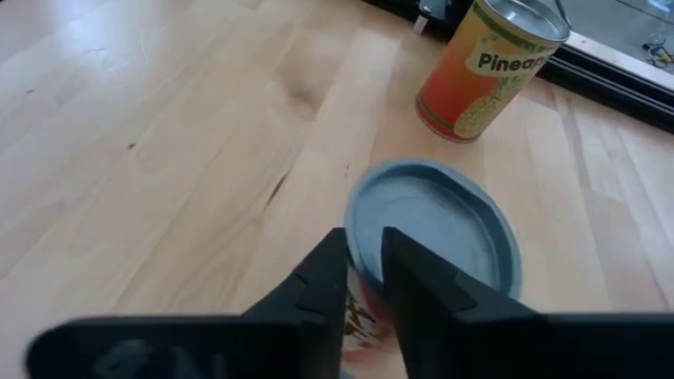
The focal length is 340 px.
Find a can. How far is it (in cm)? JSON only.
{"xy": [511, 32], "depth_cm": 21.4}
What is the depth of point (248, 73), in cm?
26.6
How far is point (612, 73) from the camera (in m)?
0.424
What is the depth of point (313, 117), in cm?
25.7
